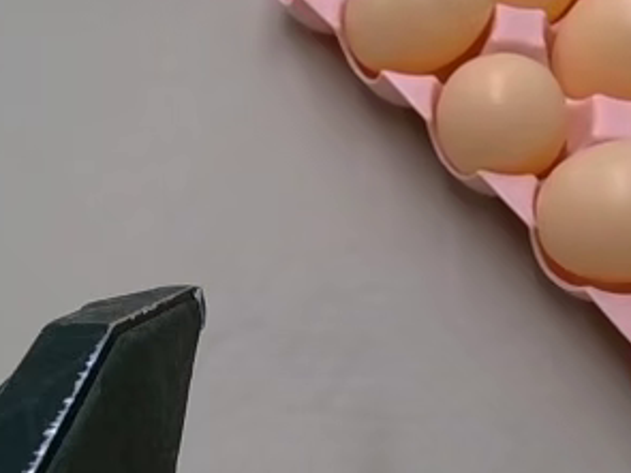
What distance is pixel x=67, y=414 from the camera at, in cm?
Pixel x=67, y=414 sits about 6.6 cm away.

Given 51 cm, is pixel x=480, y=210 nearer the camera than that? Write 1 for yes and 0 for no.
1

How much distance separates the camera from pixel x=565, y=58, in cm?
The depth is 26.3 cm.

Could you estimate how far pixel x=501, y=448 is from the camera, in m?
Close to 0.227 m.

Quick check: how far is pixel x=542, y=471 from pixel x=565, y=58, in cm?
The distance is about 12.8 cm.

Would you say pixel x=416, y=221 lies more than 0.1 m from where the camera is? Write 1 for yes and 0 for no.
1

